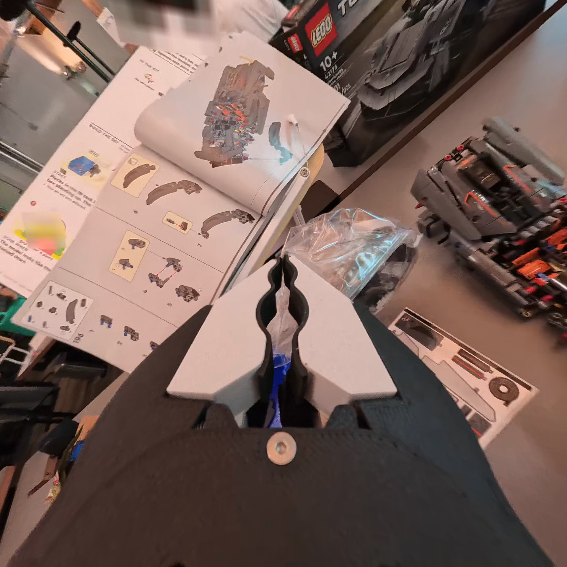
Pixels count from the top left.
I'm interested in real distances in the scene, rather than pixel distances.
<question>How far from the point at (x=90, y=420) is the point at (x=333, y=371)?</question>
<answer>~31.1 inches.</answer>
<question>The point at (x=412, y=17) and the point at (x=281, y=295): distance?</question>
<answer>~19.6 inches.</answer>
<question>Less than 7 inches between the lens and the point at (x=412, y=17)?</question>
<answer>No.</answer>
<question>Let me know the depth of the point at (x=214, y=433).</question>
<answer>~2.0 inches.</answer>
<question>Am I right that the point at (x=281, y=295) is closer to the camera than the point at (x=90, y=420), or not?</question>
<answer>Yes.</answer>
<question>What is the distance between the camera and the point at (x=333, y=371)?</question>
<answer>~2.7 inches.</answer>
